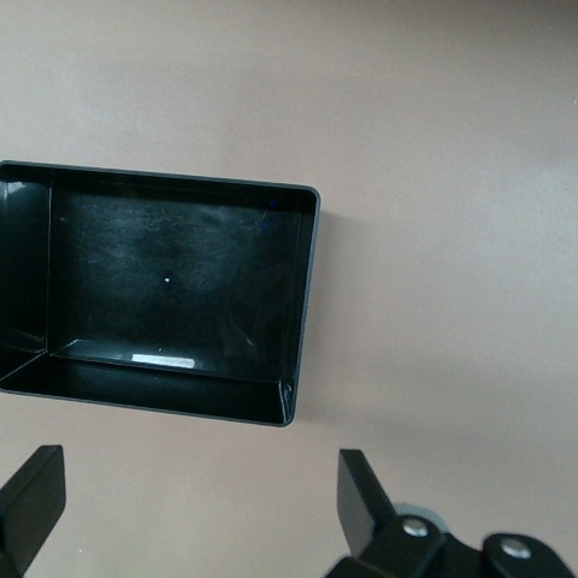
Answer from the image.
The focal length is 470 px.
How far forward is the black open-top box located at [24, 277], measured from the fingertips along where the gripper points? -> 36.1 cm along the approach axis.
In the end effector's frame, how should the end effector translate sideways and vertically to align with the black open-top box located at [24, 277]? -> Go 22.2 cm to the left and 3.3 cm up.
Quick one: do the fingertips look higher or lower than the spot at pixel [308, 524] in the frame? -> In the frame, the fingertips appear higher than the spot at pixel [308, 524].
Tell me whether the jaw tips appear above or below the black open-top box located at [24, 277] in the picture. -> In the picture, the jaw tips are below the black open-top box located at [24, 277].
